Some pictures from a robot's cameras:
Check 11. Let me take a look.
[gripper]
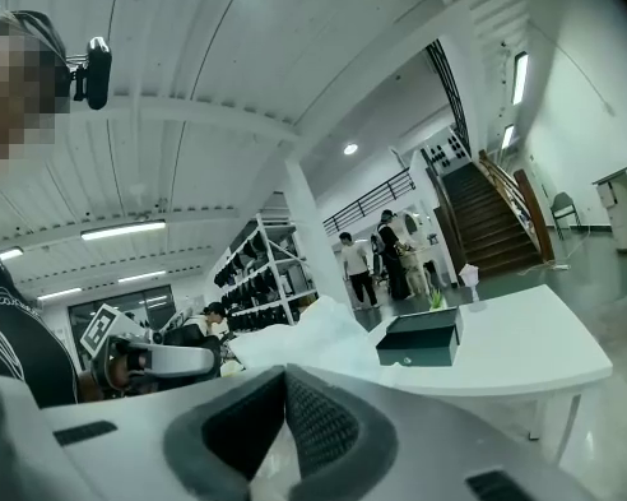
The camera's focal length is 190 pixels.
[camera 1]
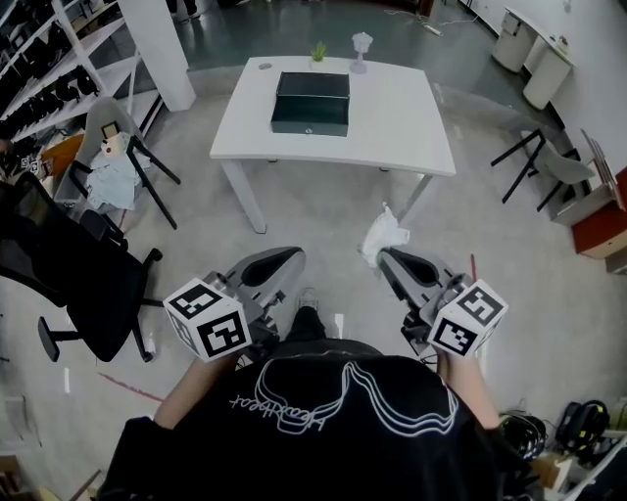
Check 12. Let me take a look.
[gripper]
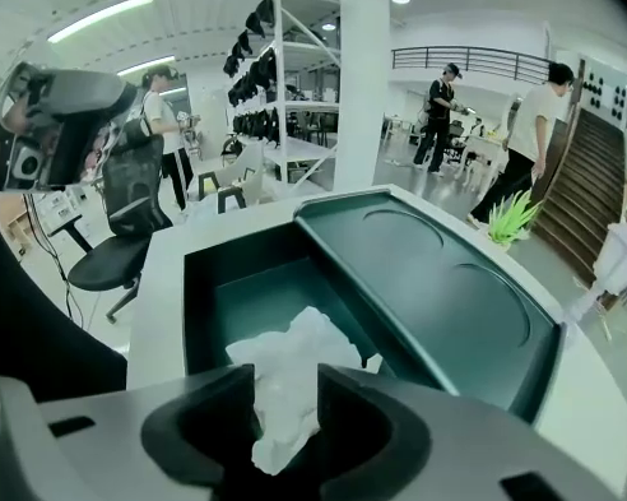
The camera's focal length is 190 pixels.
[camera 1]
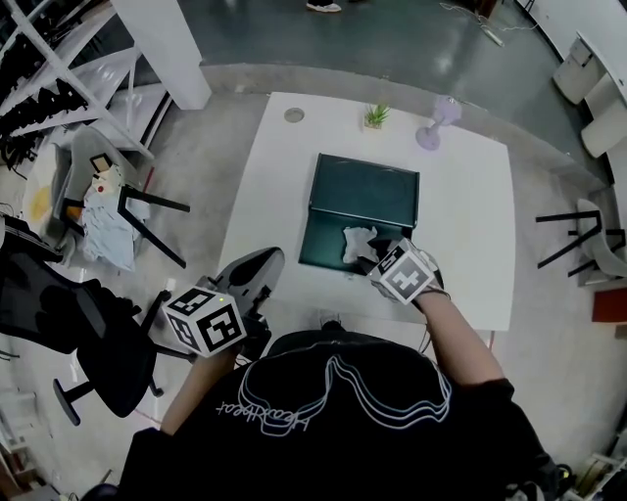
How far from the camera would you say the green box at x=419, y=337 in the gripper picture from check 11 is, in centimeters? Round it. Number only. 56
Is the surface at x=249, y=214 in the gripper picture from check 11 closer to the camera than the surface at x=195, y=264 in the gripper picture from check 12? no
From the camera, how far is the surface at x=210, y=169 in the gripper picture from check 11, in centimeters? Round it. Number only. 217
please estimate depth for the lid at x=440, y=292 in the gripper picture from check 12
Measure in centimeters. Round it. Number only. 12
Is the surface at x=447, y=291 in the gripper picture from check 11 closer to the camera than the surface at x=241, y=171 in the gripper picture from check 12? no
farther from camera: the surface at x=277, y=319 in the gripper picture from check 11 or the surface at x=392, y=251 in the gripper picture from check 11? surface at x=392, y=251 in the gripper picture from check 11
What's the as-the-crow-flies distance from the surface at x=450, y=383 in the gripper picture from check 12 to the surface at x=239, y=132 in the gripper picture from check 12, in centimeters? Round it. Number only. 299
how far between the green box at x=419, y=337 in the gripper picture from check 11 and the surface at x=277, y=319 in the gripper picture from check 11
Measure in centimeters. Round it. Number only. 161
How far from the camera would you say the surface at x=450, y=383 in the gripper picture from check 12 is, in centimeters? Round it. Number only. 7
